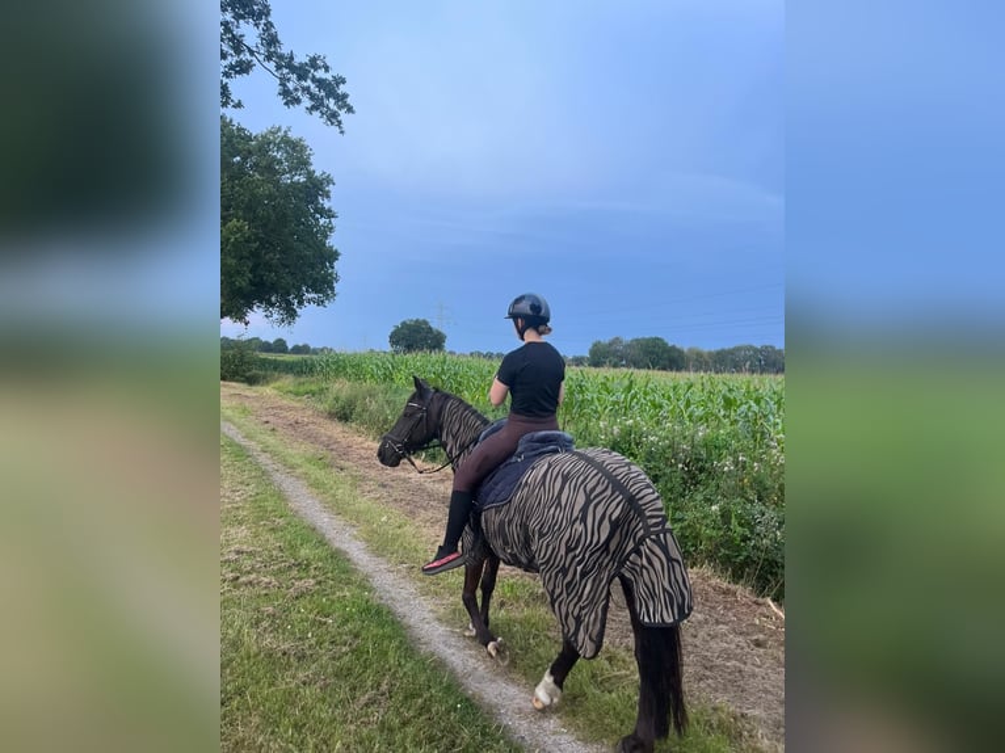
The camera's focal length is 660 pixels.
Compute the depth of the black riding boot in camera coordinates. [meters] Digits only.
=> 3.31
In the real world, how wide is the woman riding horse at (525, 416)? [meters] Digits only.
=> 0.35
Estimate the distance from the camera to the woman riding horse at (525, 416). [meters] Digits only.
=> 3.12
how long the black riding boot in real life
[meters] Digits only.
=> 0.42
Please give distance of the black riding boot at (451, 535) from the woman riding horse at (525, 416). [meters] Digits only.
=> 0.74
